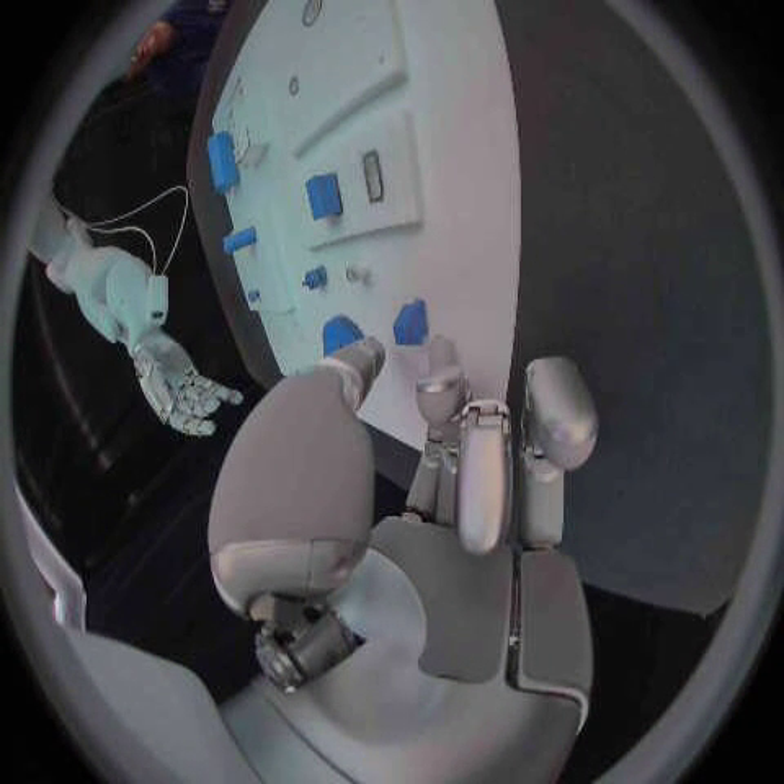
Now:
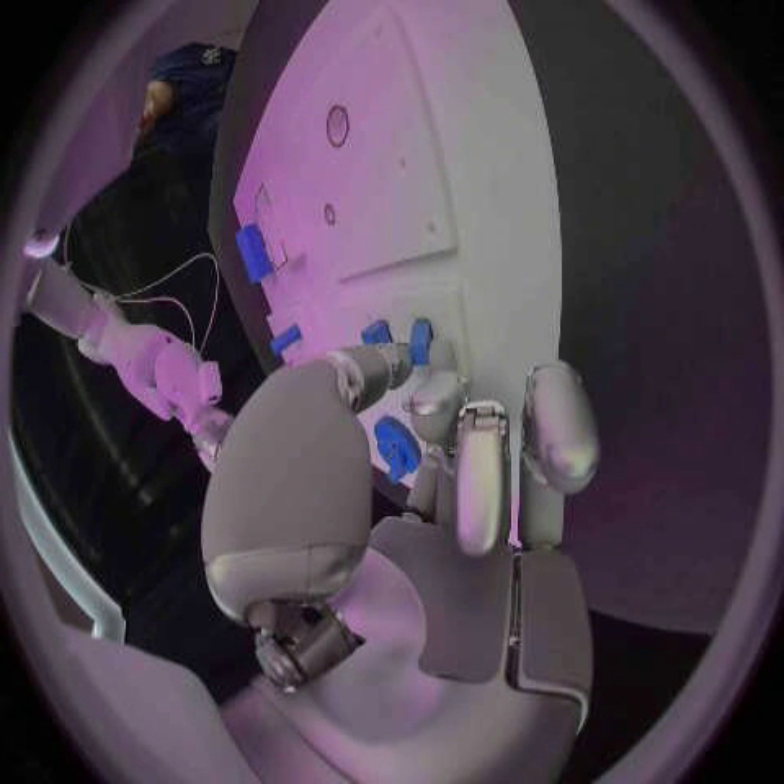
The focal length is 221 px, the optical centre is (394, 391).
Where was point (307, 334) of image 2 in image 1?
[262, 233]
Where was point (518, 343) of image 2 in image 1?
[471, 156]
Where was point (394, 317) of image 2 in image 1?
[342, 164]
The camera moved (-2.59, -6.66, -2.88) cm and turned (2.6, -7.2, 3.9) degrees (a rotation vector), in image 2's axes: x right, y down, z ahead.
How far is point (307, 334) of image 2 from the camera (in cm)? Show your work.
Same point in image 1: (262, 233)
Lens distortion: too large to triangulate
Estimated depth ≈ 25.2 cm
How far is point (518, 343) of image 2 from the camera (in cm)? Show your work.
Same point in image 1: (471, 156)
Lens distortion: too large to triangulate
Estimated depth ≈ 10.6 cm
